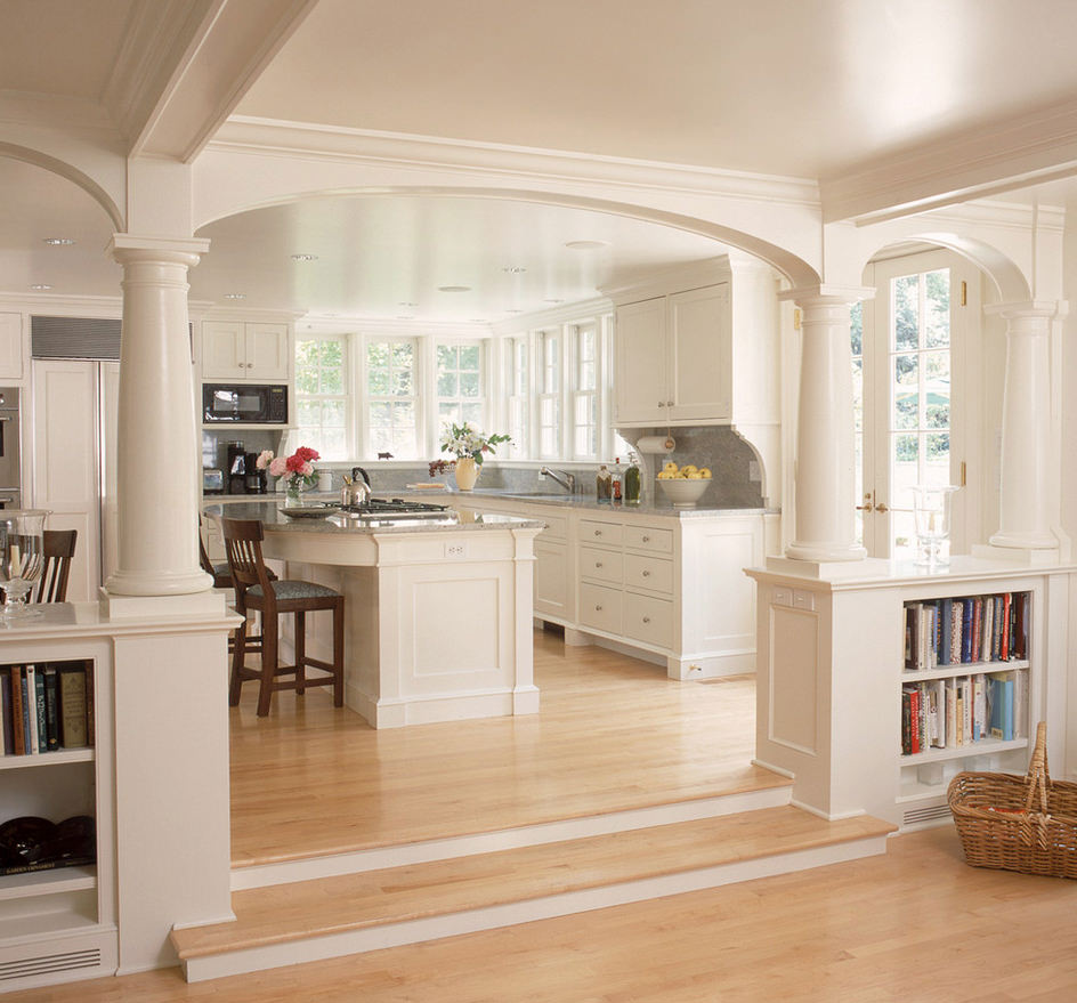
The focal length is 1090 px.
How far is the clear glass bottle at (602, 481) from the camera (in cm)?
760.2
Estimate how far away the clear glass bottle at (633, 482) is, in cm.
716.0
